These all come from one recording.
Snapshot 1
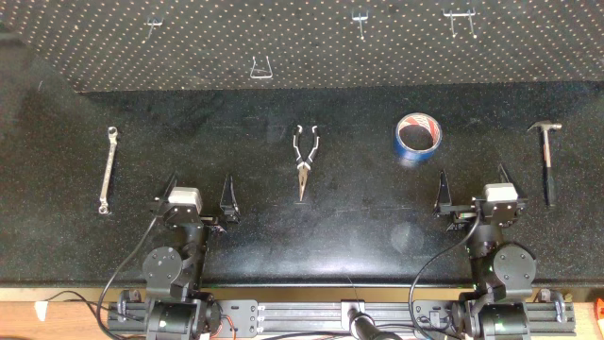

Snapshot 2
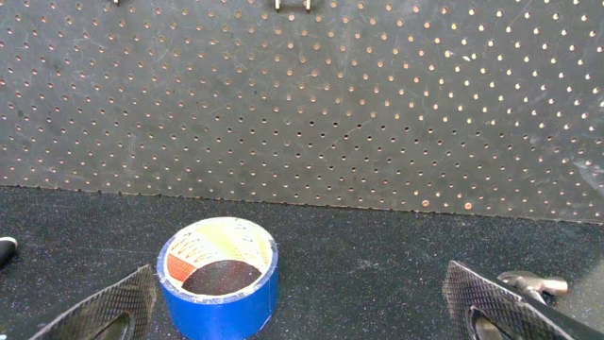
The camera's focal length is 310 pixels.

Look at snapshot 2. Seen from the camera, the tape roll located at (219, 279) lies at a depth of 279 mm.
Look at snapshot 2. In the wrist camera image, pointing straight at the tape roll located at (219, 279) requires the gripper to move down.
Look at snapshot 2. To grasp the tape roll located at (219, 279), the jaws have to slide left.
